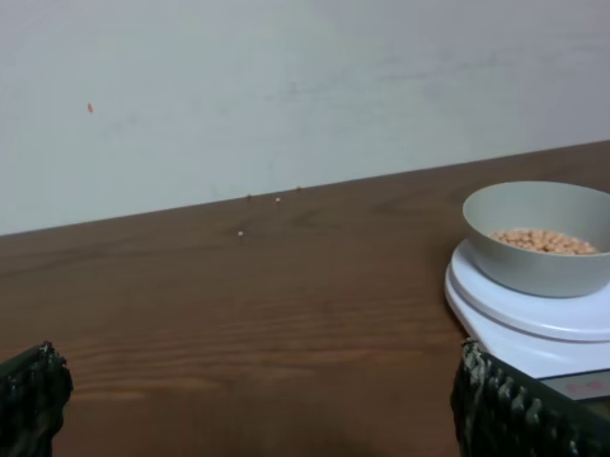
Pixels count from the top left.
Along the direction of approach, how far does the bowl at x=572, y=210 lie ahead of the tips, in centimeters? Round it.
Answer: About 25 cm, forward only.
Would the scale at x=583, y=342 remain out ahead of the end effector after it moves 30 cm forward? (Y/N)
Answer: N
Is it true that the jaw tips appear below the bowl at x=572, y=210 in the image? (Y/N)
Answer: Y.
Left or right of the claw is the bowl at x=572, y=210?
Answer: Going by the photo, right.
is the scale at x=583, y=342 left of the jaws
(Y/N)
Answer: N
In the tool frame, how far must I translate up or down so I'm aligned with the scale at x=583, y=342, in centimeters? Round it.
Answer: Move the gripper 12 cm down.
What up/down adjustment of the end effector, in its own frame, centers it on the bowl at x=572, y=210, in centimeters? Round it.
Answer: Move 7 cm down.
